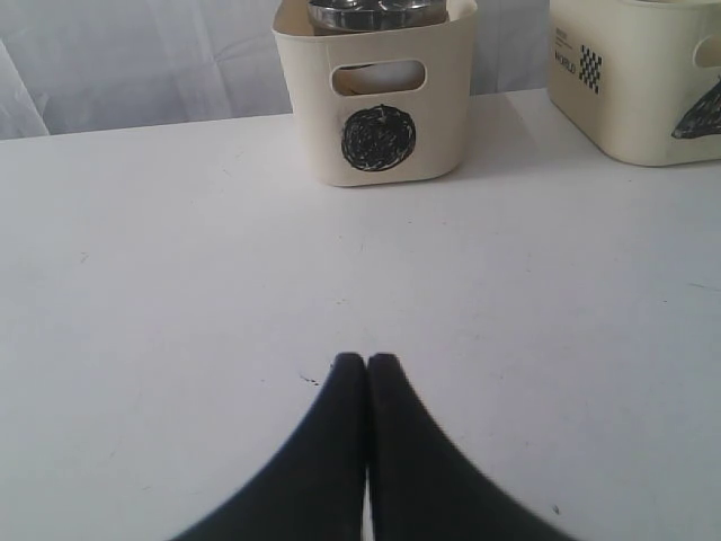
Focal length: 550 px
range the spot at (400,440) to the spot at (125,497) (cm) ... 25.4
the spot at (125,497) distance from viewpoint (cm) ... 28.1
the spot at (400,440) camera range (cm) ... 8.2
the spot at (79,475)/the spot at (419,62) farther from lens ... spot at (419,62)
direct distance the spot at (79,475)–the spot at (132,399) (cm) ... 5.1
distance between the spot at (613,485) and the spot at (419,62) (cm) ... 32.7
